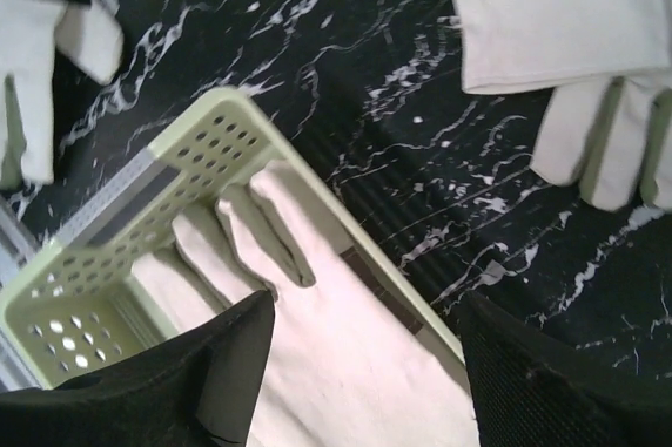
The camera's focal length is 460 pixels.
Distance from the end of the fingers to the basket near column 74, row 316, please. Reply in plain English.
Approximately 10.7 in.
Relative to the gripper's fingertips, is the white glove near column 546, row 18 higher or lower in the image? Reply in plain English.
The white glove near column 546, row 18 is higher in the image.
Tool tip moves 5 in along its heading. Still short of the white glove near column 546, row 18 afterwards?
Yes
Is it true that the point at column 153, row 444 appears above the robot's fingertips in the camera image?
No.
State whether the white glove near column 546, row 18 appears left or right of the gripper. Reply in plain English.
Going by the photo, right.
